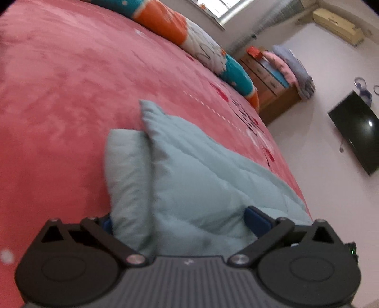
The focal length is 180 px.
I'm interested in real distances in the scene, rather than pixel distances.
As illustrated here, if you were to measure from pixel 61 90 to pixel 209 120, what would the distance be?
10.39 inches

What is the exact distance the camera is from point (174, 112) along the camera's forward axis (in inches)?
10.29

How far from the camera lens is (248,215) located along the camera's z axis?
0.12 metres

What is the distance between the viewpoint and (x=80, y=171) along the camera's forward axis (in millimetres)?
118

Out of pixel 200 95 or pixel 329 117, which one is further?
pixel 329 117

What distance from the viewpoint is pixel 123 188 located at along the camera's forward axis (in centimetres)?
10.9

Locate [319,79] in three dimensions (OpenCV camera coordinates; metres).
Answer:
(1.354, -0.892, 1.269)

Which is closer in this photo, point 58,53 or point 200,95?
point 58,53

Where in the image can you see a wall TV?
[357, 132]

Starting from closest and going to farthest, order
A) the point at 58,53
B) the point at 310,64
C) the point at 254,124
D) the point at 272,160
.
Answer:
the point at 58,53, the point at 272,160, the point at 254,124, the point at 310,64

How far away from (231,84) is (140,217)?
0.89 meters

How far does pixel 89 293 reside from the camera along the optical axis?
0.04 metres

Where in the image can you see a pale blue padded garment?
(189, 179)

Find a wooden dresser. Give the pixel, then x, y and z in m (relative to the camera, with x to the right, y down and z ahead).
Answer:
(272,85), at (0.803, -0.764, 1.415)

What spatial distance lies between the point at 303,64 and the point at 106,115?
7.118 feet

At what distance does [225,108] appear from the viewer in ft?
1.48

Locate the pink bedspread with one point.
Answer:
(59, 94)

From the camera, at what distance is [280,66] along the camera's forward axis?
4.228 feet

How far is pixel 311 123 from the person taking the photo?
1.32 m

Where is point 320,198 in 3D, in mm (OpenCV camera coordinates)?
(1098, 269, 1144)

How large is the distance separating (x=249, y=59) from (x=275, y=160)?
1714 mm
